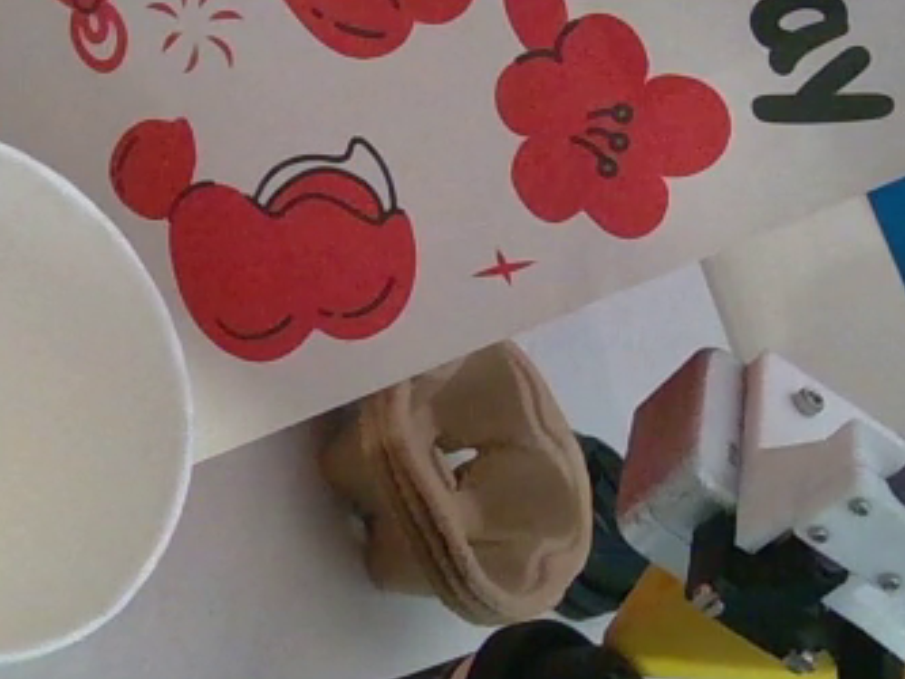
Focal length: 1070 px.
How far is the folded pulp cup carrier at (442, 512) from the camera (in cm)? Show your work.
True size ~ 9.8 cm
Edge pixels: (363, 551), (580, 446)
Size in the image = sqrt((580 - 363)**2 + (551 - 446)**2) = 241 px
Distance from the camera = focal length * true size / size in the image = 1070 * 9.8 / 241 = 43.5 cm
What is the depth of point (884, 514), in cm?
16.9
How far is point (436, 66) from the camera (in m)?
0.20
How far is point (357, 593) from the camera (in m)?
0.40
